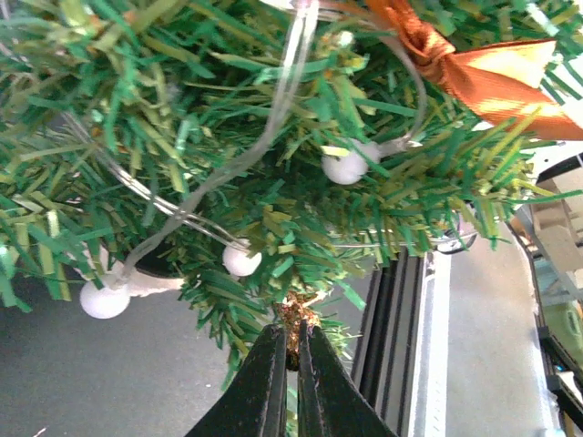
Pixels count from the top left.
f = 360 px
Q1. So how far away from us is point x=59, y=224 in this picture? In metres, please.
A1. 0.102 m

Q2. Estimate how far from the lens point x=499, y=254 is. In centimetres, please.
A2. 82.0 cm

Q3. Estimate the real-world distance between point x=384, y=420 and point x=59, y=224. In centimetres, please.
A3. 37.3 cm

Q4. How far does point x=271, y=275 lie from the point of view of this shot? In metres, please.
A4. 0.105 m

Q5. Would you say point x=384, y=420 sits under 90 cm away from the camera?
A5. yes

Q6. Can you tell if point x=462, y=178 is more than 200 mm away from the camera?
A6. no

